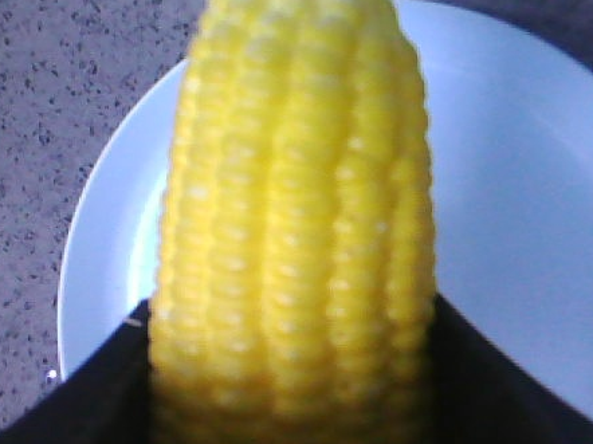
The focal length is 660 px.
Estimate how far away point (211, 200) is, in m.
0.086
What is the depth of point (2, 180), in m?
0.243
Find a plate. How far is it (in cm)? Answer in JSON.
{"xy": [573, 243], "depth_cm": 18.8}
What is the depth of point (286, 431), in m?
0.080
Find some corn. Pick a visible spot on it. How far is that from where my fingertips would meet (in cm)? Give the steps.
Where the fingertips would meet: at (295, 345), depth ≈ 11.7 cm
Corn: at (293, 297), depth ≈ 8.2 cm
Forward = object depth - fingertip depth = 8.2 - 11.7 = -3.5 cm
Right of the fingertips ≈ -0.1 cm
Down from the fingertips ≈ -1.6 cm
Straight-line distance = sqrt(forward^2 + right^2 + down^2) = sqrt((-3.5)^2 + (-0.1)^2 + (-1.6)^2) = 3.8 cm
